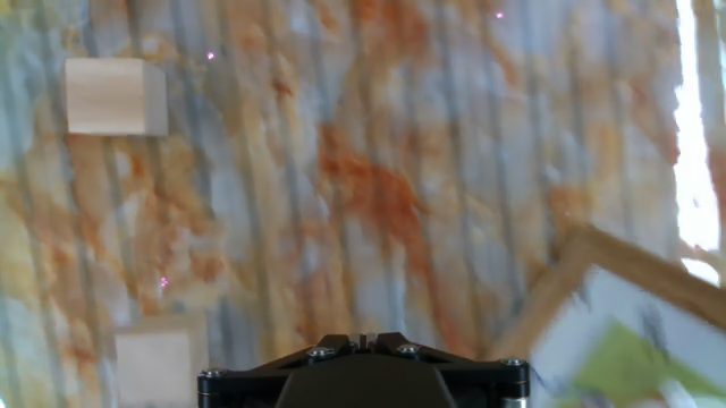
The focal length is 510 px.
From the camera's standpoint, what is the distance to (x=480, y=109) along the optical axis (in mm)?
491

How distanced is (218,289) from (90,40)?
256 millimetres

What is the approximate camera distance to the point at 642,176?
0.505 metres

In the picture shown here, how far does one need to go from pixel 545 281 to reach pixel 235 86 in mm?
347

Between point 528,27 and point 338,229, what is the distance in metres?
0.263

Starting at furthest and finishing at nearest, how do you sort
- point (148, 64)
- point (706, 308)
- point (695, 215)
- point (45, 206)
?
point (695, 215) → point (45, 206) → point (148, 64) → point (706, 308)

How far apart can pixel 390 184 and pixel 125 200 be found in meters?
0.248

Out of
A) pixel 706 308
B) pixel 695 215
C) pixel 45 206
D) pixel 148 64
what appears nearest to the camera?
pixel 706 308

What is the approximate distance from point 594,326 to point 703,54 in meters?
0.291

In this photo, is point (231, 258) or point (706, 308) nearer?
point (706, 308)

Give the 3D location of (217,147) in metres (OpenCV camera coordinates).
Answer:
(-0.141, -0.059, 0.480)

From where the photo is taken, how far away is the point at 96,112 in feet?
1.355

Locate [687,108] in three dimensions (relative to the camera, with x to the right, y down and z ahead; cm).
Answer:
(31.4, -10.1, 50.3)

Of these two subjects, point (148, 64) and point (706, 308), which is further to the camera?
point (148, 64)

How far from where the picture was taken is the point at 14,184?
1.547 feet

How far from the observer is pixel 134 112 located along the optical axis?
413 millimetres

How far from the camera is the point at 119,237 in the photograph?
480 millimetres

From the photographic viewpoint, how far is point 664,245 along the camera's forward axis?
1.677ft

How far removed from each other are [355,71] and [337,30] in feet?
0.137

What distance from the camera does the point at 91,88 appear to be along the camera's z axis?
412 mm

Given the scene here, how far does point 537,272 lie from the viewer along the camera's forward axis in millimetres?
505

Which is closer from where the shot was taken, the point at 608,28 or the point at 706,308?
the point at 706,308

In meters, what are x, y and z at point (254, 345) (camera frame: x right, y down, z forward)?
(-0.109, 0.129, 0.494)
